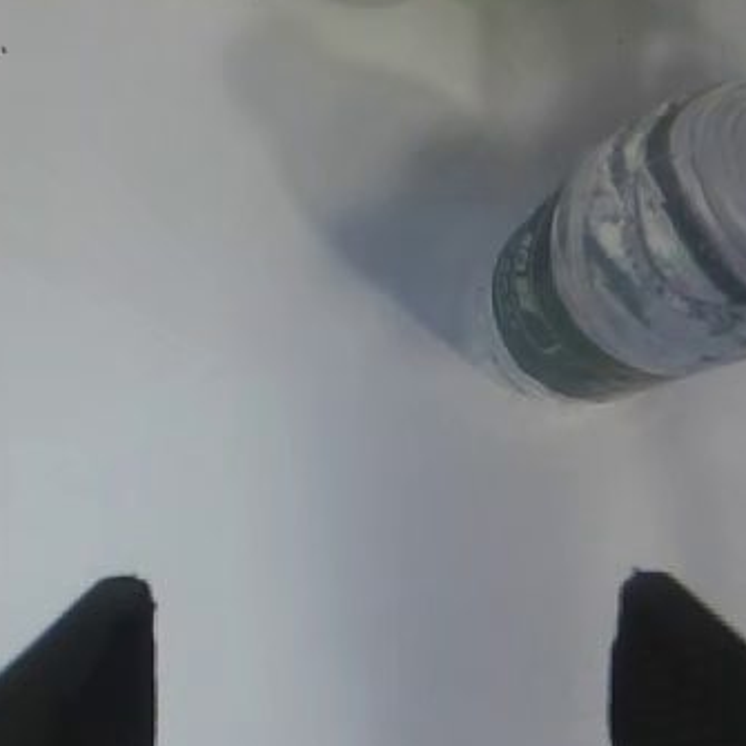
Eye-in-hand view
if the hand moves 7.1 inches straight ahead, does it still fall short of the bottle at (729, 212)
No.
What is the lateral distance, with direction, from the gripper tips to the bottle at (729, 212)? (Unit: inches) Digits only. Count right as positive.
+2.6
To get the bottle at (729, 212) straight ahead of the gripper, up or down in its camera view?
up
